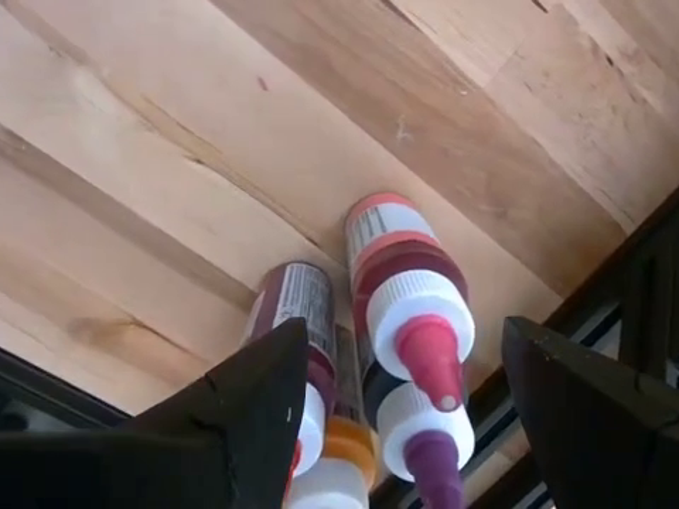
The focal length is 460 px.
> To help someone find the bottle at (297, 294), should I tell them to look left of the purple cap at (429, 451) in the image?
yes
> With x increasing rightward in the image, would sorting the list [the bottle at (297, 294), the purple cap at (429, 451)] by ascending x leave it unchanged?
yes
